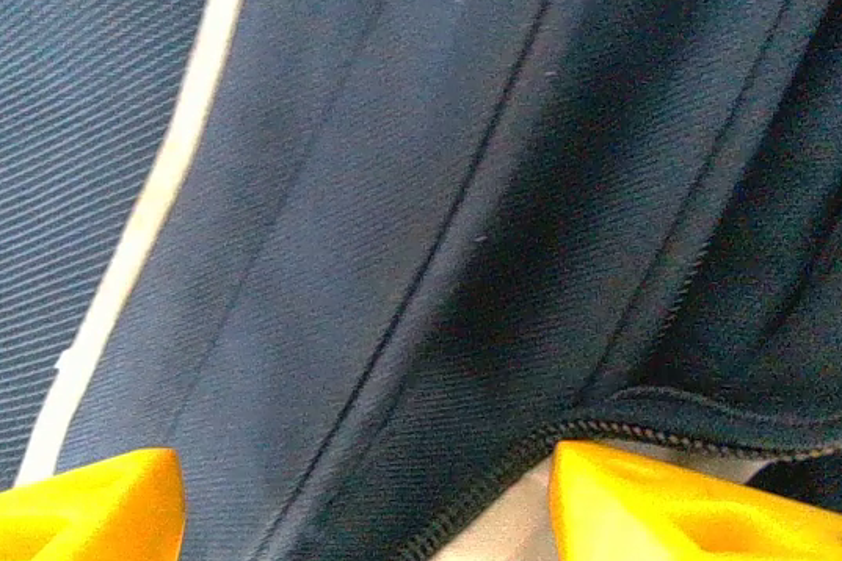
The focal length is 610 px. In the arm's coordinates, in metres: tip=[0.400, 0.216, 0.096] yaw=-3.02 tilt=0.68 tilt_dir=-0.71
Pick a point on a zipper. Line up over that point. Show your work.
Zipper: pixel (537, 445)
Where the gripper would land: (378, 467)
Error right in the image: about 0.023 m
Error up in the image: about 0.003 m
Image right, in the arm's axes = (cos(yaw), sin(yaw)) = (cos(-3.02), sin(-3.02)) = (-0.993, -0.121)
Image up, in the arm's axes = (-sin(yaw), cos(yaw)) = (0.121, -0.993)
Move = error right * image right + error up * image up = 0.023 * (-0.993, -0.121) + 0.003 * (0.121, -0.993) = (-0.022, -0.006) m
New position = tip + move = (0.400, 0.216) + (-0.022, -0.006) = (0.378, 0.210) m
Distance to move = sqrt((-0.022)^2 + (-0.006)^2) = 0.023 m
Lined up already (within 0.02 m)? 0.023 >= 0.02, so no
